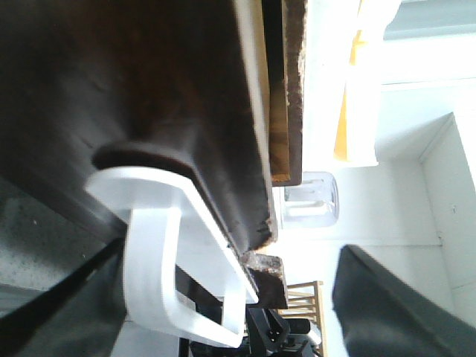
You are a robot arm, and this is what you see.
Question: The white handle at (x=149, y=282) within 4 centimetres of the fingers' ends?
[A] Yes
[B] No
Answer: [A]

